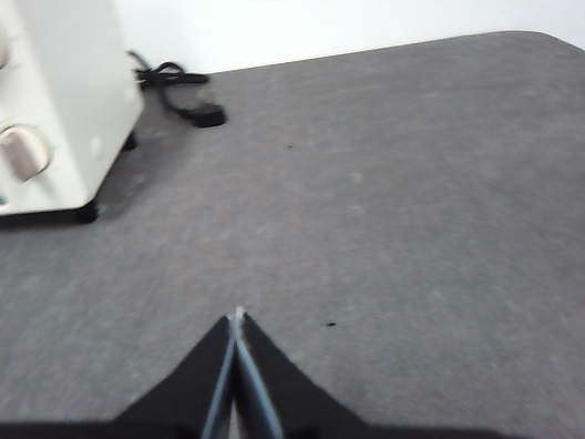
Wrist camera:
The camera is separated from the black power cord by 559 mm.
